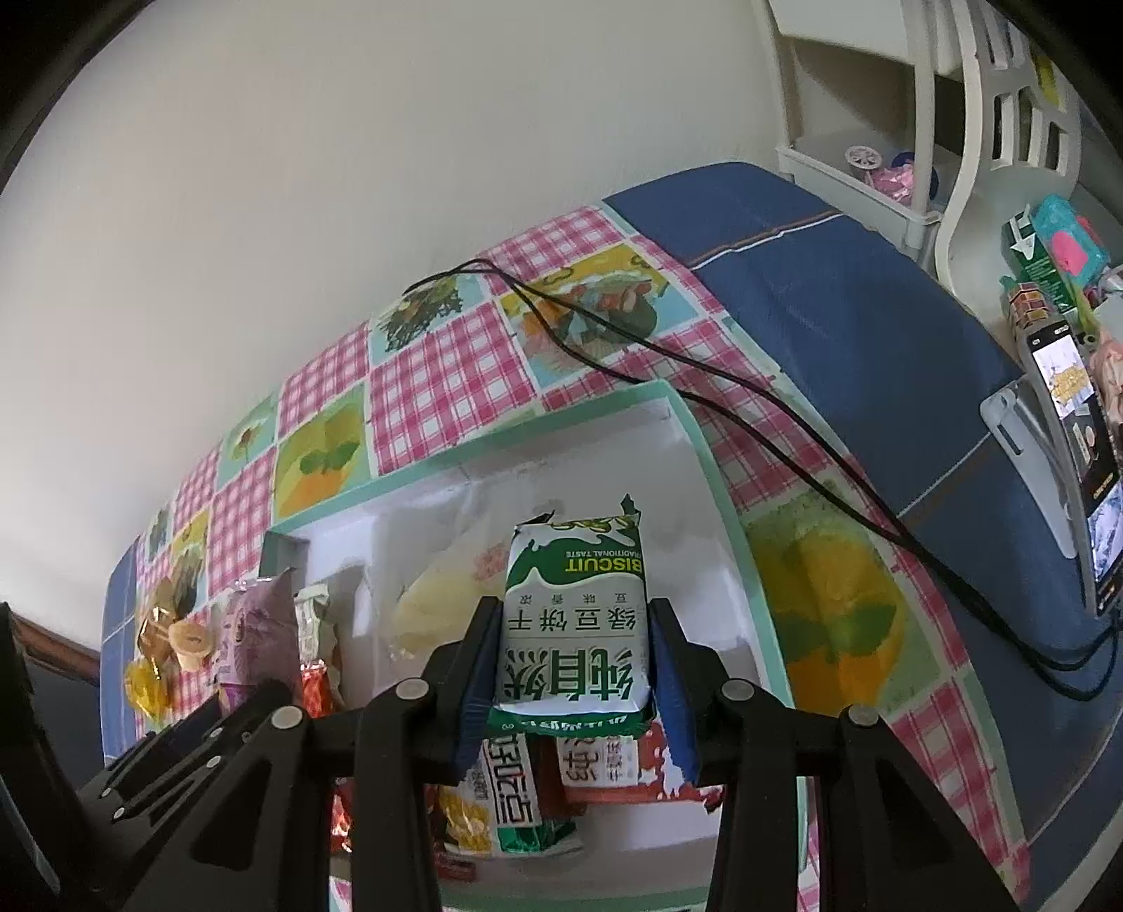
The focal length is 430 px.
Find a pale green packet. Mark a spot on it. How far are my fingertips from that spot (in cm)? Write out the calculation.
Where the fingertips would meet: at (572, 612), depth ≈ 12.9 cm
Pale green packet: at (570, 673), depth ≈ 9.8 cm
Forward = object depth − fingertip depth = 9.8 − 12.9 = -3.1 cm
Right of the fingertips ≈ -0.1 cm
Down from the fingertips ≈ 0.7 cm
Total distance = √(forward² + right² + down²) = √((-3.1)² + (-0.1)² + 0.7²) = 3.2 cm
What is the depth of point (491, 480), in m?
0.241
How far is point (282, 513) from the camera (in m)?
0.296
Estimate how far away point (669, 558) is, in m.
0.192
